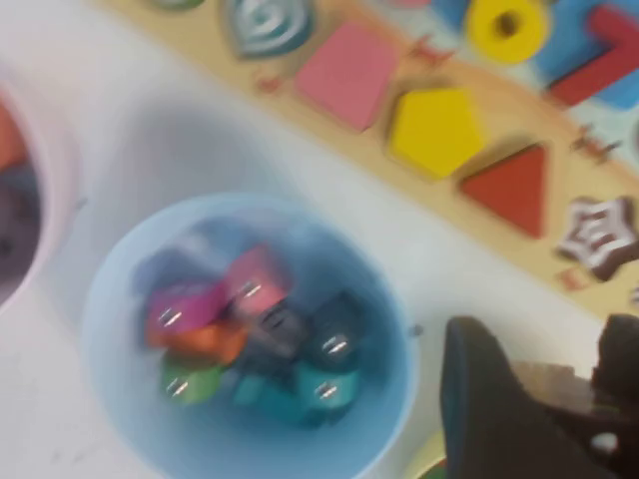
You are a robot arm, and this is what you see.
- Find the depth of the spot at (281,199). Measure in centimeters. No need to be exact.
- 25 centimeters
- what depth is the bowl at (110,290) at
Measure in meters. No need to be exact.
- 0.22 meters
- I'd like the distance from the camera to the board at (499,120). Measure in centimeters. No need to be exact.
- 24 centimeters
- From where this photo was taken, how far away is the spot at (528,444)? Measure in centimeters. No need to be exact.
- 7 centimeters
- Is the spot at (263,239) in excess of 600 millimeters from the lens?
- no
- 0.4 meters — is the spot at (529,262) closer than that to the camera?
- yes
